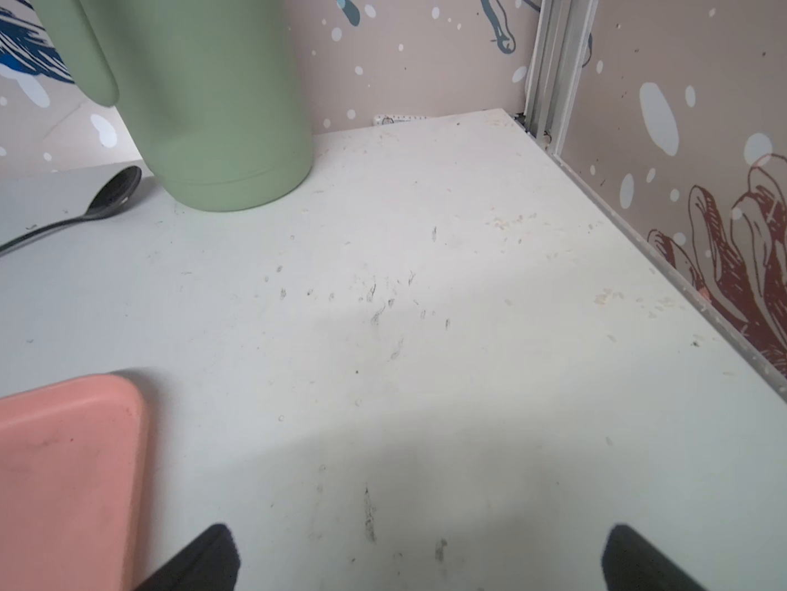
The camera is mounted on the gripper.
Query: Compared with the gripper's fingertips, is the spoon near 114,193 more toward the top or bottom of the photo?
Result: The spoon near 114,193 is closer to the top edge than the gripper's fingertips.
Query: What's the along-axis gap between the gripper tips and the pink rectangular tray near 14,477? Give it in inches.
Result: Close to 2.5 inches.
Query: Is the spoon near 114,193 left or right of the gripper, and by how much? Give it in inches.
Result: That's 10.1 inches to the left.
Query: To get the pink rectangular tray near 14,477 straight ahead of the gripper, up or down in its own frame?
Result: You'd move down.
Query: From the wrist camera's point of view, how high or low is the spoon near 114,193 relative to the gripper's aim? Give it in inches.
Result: Target offset 1.7 inches up.
